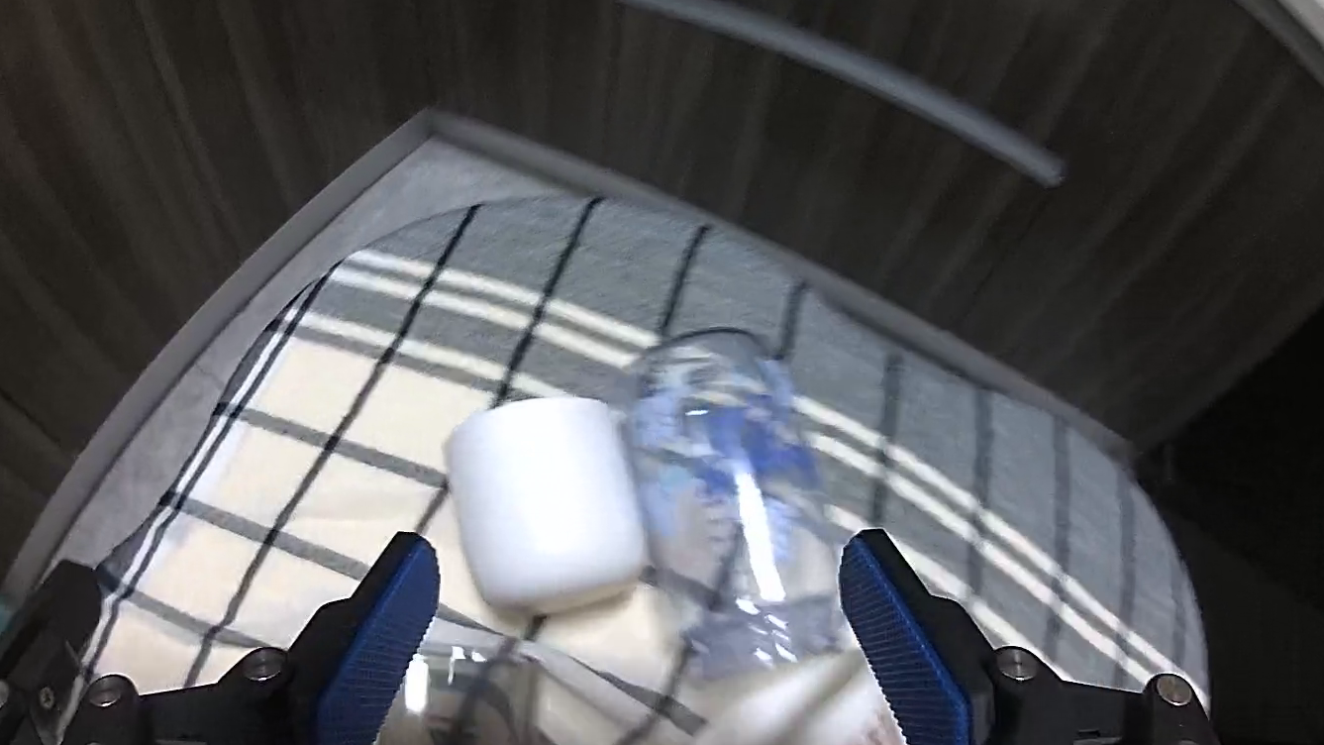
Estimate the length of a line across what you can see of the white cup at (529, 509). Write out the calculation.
Physical size ≈ 6.3 cm
Endpoints: (457, 525), (633, 487)
Size in the image = √((633 − 457)² + (525 − 487)²) = 180 px
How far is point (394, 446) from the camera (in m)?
0.258
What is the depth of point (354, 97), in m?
0.830
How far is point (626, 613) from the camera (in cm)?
23.1
